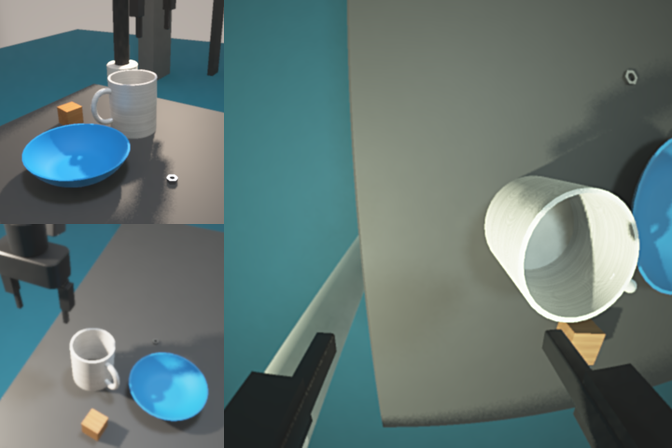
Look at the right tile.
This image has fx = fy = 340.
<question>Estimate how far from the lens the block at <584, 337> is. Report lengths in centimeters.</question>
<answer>28.0 centimeters</answer>
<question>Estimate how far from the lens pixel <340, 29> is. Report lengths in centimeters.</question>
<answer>100.2 centimeters</answer>
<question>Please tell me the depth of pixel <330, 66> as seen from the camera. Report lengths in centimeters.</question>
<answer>102.8 centimeters</answer>
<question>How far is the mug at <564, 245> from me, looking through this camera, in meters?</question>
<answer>0.293 meters</answer>
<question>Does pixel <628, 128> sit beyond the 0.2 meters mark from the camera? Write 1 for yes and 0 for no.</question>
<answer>1</answer>
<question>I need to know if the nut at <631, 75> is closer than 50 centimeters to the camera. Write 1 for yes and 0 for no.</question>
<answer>1</answer>
